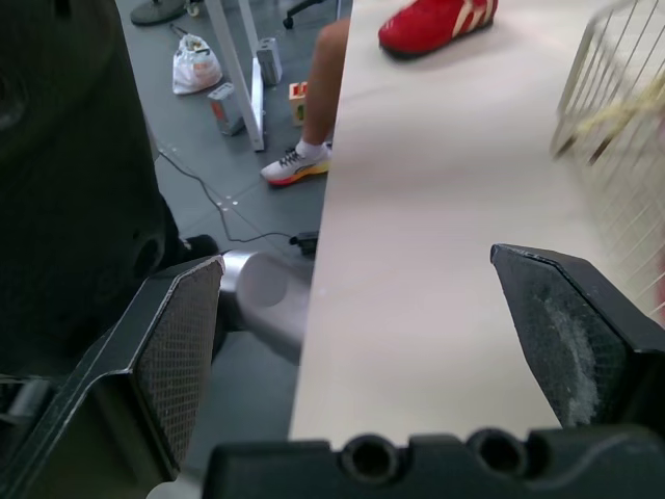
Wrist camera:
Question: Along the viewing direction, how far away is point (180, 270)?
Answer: about 8.2 centimetres

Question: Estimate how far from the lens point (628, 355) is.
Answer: about 5.9 centimetres

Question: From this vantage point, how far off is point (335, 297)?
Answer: about 28.7 centimetres

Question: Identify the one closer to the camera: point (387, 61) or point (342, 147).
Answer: point (342, 147)

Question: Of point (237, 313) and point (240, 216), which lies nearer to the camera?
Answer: point (237, 313)

